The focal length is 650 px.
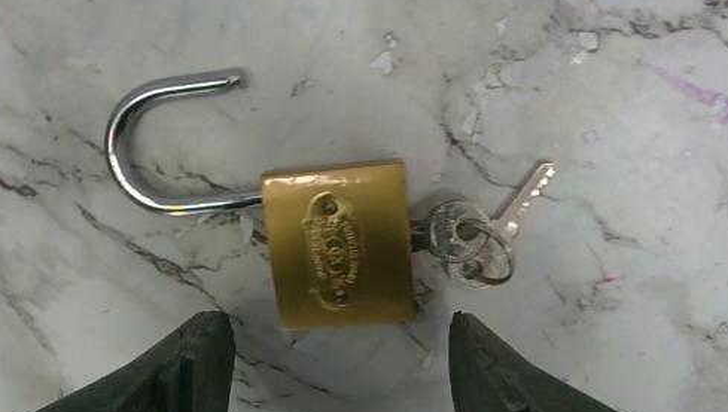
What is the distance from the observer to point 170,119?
14.6 centimetres

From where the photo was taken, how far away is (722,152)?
0.480 ft

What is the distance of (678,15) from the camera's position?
13.9cm

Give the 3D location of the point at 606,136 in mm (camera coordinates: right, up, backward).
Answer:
(54, 15, -146)

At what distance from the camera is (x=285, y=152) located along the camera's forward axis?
0.484 ft

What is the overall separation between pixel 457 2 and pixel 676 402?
0.114m

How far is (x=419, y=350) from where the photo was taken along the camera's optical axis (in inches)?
6.29

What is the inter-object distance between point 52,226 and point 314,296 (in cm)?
6.5

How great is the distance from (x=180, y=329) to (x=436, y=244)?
61mm

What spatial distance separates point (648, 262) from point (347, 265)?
0.237ft

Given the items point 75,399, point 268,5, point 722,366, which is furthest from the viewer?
point 722,366

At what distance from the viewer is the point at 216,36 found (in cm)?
14.1

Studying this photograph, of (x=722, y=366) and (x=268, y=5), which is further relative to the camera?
(x=722, y=366)

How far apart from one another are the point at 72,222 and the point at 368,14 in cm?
8.4

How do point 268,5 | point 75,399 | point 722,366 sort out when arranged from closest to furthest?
1. point 75,399
2. point 268,5
3. point 722,366

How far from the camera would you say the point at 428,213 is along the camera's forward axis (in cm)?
15.1

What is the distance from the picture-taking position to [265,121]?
0.146 metres

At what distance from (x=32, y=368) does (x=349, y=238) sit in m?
0.092

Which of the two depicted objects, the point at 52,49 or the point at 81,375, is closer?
the point at 52,49

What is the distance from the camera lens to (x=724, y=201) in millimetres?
149

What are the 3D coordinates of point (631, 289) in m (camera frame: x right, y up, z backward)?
(0.065, -0.020, -0.155)

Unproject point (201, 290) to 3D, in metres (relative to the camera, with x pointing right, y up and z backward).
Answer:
(-0.039, -0.021, -0.156)
